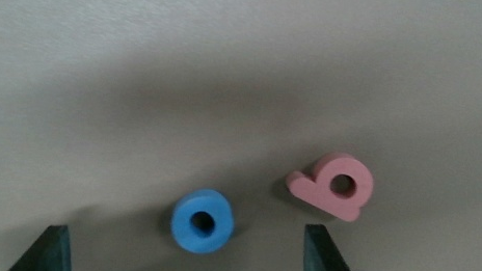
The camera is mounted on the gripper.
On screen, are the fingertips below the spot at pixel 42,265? No.
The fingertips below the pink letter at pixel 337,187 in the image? Yes.
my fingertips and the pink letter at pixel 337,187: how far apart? I'd put it at 6.7 centimeters.
